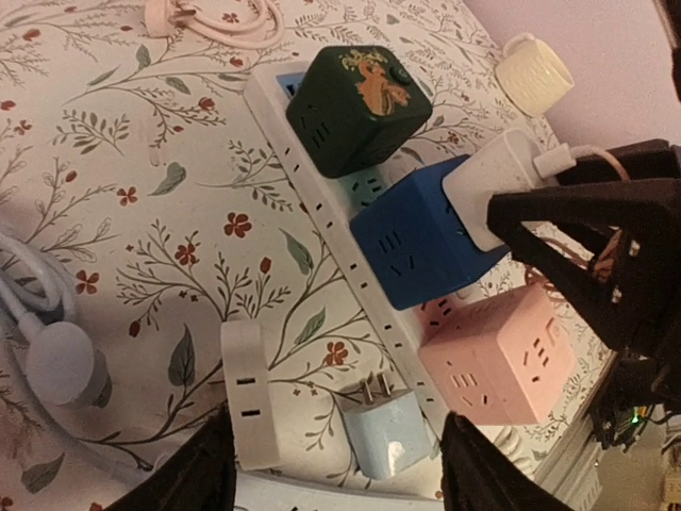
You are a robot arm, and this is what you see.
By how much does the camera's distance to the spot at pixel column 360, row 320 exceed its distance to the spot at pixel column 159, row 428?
By about 74 mm.
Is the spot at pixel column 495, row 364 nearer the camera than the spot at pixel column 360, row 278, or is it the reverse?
The spot at pixel column 495, row 364 is nearer.
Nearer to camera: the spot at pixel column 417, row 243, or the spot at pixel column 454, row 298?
The spot at pixel column 417, row 243 is the nearer one.
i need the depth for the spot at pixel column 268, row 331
196 mm from the camera.
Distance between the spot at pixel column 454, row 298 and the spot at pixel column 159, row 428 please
Around 189 mm.
